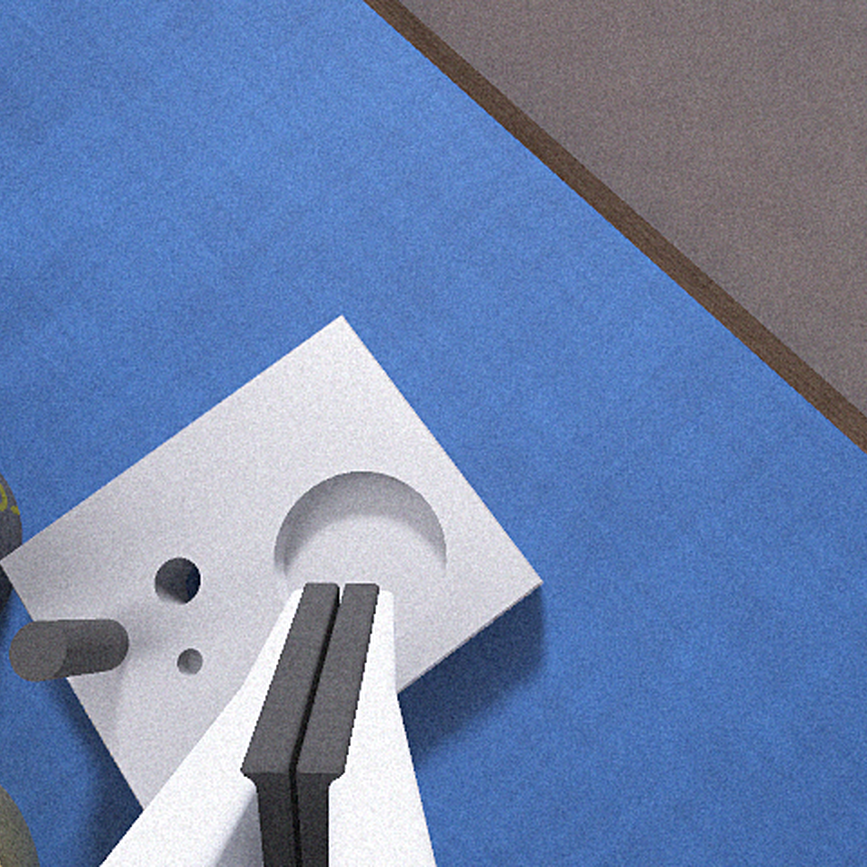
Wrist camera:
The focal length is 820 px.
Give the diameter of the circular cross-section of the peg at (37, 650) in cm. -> 1.2 cm
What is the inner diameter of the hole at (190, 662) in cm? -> 0.6 cm
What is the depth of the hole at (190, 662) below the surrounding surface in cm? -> 0.6 cm
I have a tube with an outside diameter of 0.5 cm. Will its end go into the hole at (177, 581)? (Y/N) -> Y
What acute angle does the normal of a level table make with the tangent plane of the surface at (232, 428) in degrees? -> 90 degrees
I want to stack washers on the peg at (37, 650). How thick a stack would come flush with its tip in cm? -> 2.6 cm
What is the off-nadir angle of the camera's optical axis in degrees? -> 14 degrees
